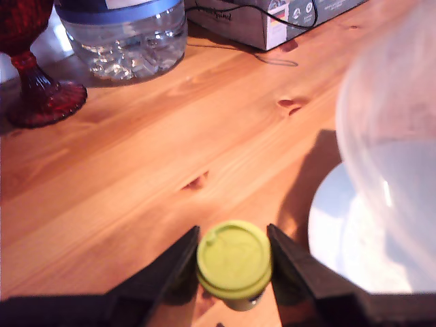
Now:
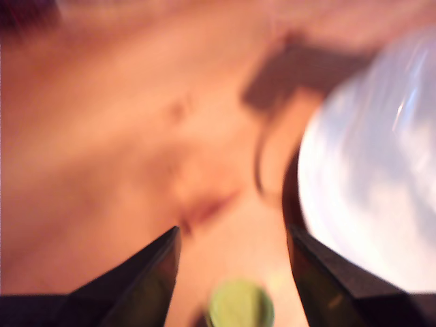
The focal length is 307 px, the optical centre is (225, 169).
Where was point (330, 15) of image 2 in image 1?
[329, 84]
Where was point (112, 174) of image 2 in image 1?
[140, 248]
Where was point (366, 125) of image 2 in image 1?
[370, 188]
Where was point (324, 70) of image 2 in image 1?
[327, 136]
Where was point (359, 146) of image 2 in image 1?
[366, 209]
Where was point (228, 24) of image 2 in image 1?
[237, 99]
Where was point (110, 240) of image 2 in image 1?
hidden
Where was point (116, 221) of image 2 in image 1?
hidden
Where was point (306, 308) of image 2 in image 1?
on the gripper
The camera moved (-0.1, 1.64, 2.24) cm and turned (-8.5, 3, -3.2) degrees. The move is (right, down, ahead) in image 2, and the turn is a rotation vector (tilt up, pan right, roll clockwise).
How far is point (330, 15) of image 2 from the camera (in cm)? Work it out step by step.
Same point in image 1: (329, 84)
Lens distortion: small
With the camera's turn undone = (329, 84) rotated by (8.5, -3, 3.2) degrees = (322, 40)
Parallax in y = 40 − 15 = 25 px
Pixels from centre = 40 − 169 = -129 px
Depth = (focal length × move down − pixels from centre × move ahead) ÷ parallax = (307 × 1.64 − (-129) × 2.24) ÷ 25 = (503.48 − (-288.96)) ÷ 25 = 792.44 ÷ 25 = 31.7 cm
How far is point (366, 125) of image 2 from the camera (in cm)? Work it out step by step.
Same point in image 1: (370, 188)
Lens distortion: small
With the camera's turn undone = (370, 188) rotated by (8.5, -3, 3.2) degrees = (351, 150)
Parallax in y = 150 − 125 = 25 px
Pixels from centre = 150 − 169 = -19 px
Depth = (focal length × move down − pixels from centre × move ahead) ÷ parallax = (307 × 1.64 − (-19) × 2.24) ÷ 25 = (503.48 − (-42.56)) ÷ 25 = 546.04 ÷ 25 = 21.8 cm
